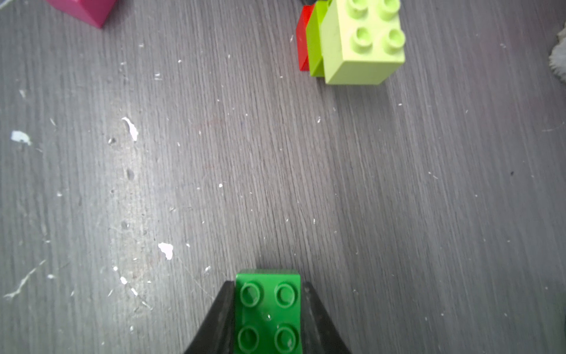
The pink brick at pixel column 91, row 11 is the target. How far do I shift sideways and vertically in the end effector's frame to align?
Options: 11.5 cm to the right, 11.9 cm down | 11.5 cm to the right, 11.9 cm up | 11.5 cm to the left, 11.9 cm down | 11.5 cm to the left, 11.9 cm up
11.5 cm to the left, 11.9 cm up
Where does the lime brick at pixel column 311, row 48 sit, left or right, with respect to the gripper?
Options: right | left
right
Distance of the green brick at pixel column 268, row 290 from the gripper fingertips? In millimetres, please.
5 mm
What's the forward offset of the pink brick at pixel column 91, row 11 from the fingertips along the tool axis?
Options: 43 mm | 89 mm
89 mm
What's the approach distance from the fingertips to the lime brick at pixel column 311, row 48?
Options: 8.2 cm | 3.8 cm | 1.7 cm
8.2 cm
